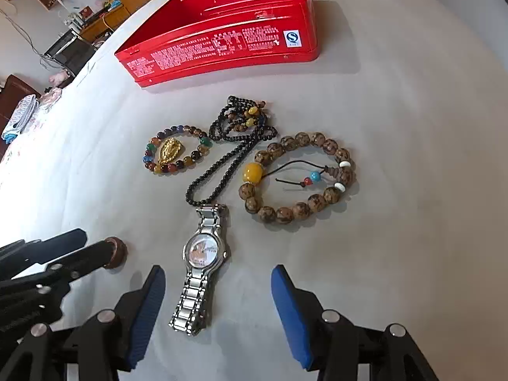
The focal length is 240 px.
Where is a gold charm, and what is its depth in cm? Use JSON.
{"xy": [170, 147], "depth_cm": 21.4}
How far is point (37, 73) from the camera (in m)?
1.83
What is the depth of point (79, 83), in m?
0.47
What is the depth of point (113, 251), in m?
0.18
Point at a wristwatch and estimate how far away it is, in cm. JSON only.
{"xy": [205, 251], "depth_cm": 15.9}
